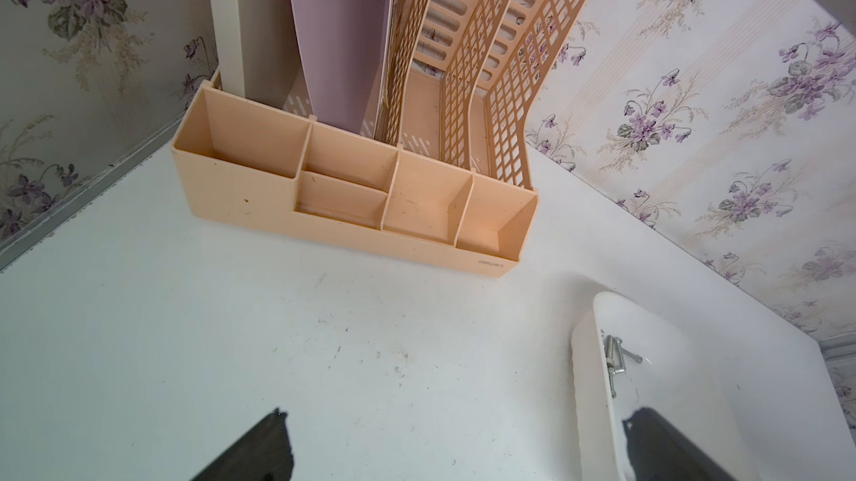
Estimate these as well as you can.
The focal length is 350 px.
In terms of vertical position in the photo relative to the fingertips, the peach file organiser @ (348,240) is further up.
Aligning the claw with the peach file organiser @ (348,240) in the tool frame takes 11.8 cm left and 8.4 cm down.
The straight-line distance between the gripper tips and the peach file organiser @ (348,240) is 29.2 cm.
